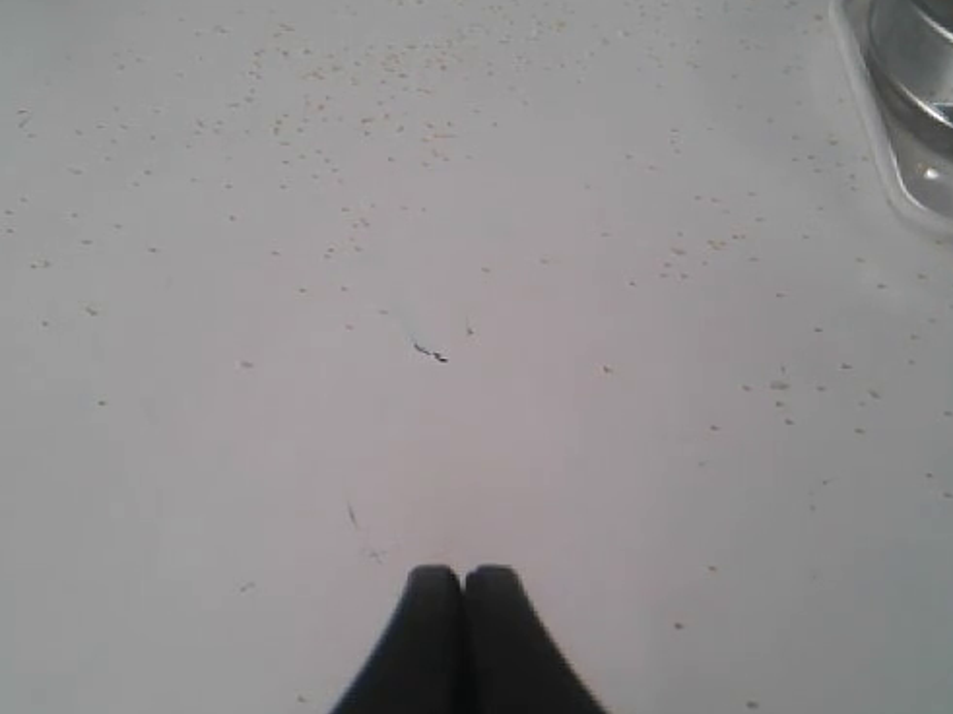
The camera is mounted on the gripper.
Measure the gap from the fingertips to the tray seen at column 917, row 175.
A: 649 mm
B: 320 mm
B
